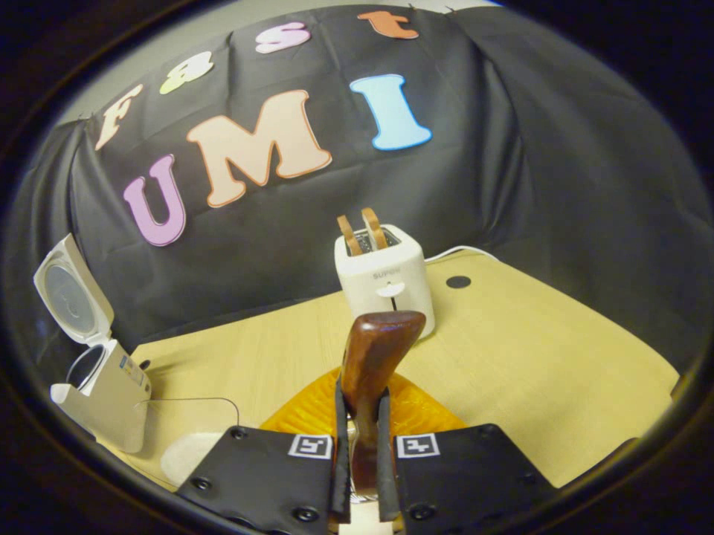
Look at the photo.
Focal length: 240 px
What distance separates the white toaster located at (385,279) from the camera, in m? ~0.313 m
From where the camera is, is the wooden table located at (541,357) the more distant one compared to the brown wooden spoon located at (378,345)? yes
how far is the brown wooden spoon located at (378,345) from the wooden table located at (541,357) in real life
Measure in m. ~0.322 m
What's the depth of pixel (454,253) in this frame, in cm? ~65.8 cm
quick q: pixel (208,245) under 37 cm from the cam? no
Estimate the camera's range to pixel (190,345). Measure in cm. ~51.4 cm
